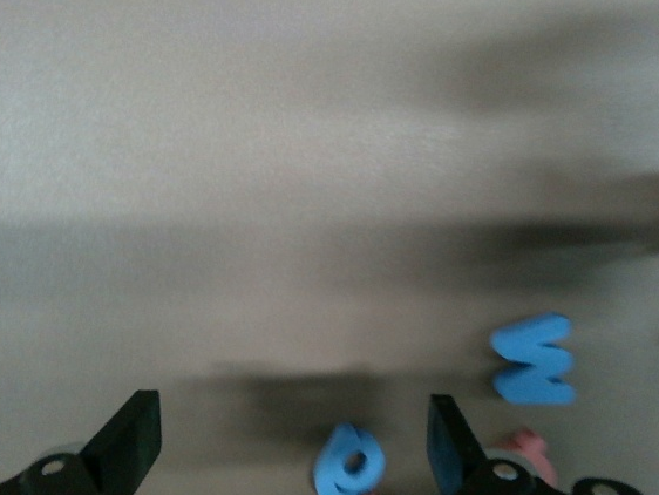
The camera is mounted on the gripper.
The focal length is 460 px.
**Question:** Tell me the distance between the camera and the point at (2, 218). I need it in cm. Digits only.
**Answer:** 17.0

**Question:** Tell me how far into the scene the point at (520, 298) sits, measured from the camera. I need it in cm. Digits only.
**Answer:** 19.6

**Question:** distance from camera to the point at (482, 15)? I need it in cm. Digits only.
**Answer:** 18.1

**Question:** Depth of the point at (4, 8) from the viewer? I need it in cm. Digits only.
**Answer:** 16.2

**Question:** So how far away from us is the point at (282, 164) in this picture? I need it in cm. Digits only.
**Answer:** 17.9

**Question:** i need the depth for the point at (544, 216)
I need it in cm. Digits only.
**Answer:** 19.4

